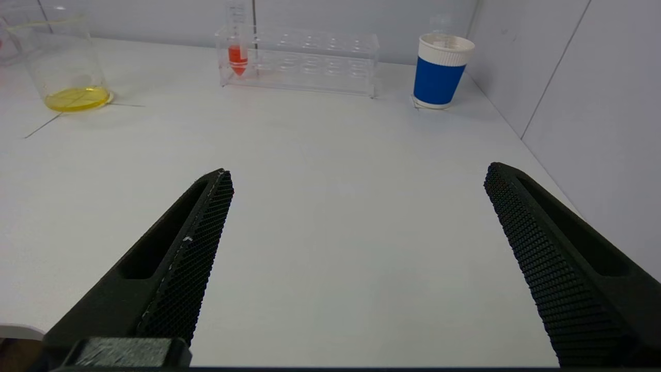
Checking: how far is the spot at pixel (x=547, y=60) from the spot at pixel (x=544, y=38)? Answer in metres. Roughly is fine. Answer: 0.03 m
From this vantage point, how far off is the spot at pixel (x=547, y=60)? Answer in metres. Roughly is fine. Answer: 0.41 m
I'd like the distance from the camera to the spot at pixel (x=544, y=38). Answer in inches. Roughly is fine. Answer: 17 in
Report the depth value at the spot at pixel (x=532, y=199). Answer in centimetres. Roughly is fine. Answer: 10 cm
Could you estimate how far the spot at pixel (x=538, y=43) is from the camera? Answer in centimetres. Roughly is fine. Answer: 43 cm
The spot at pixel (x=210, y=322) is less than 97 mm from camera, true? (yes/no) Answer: No
